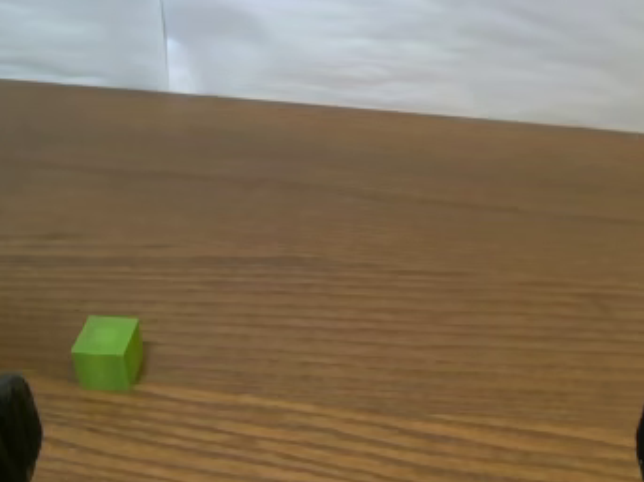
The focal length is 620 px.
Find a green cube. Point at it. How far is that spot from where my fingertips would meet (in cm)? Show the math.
Where the fingertips would meet: at (337, 413), depth ≈ 9.9 cm
Green cube: at (106, 351), depth ≈ 30.4 cm
Forward = object depth − fingertip depth = 30.4 − 9.9 = 20.5 cm
Right of the fingertips ≈ -11.4 cm
Down from the fingertips ≈ 3.3 cm
Distance = √(forward² + right² + down²) = √(20.5² + (-11.4)² + 3.3²) = 23.7 cm
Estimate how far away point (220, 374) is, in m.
0.330
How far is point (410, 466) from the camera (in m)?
0.287
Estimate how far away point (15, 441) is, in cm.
9.2
